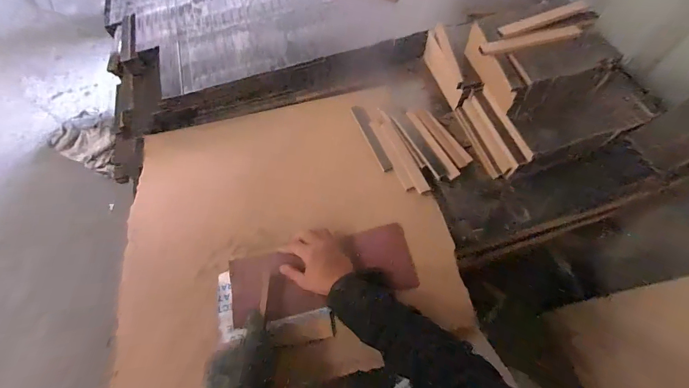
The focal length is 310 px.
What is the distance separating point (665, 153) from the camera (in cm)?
57.6

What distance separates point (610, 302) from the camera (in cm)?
75.6

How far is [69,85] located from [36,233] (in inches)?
33.55

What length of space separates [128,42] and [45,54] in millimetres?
1315

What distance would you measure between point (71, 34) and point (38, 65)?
24.9 centimetres

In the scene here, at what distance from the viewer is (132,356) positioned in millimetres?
495

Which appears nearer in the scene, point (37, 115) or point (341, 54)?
point (341, 54)

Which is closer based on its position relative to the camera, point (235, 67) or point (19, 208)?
point (235, 67)

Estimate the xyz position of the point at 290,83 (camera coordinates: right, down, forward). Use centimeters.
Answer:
(-12.3, -25.4, 72.5)

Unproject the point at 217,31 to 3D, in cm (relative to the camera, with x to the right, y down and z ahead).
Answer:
(-30.3, -38.6, 74.8)

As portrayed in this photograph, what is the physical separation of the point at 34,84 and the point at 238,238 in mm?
1700

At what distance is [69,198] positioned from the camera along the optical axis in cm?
116.9

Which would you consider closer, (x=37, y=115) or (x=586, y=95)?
(x=586, y=95)

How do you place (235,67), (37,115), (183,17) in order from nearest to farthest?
(235,67) → (183,17) → (37,115)

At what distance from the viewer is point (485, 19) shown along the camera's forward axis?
0.60 meters

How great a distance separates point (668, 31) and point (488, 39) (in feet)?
1.54

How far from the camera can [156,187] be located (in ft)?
2.11

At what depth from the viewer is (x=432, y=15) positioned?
2.321 feet

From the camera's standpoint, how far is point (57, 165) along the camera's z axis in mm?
1316

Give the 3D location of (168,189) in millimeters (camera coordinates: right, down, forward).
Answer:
(-359, -8, 641)

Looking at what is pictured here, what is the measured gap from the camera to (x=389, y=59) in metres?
0.72

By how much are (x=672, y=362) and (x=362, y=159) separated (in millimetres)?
704

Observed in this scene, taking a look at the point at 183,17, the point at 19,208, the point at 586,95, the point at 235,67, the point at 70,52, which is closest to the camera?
the point at 586,95
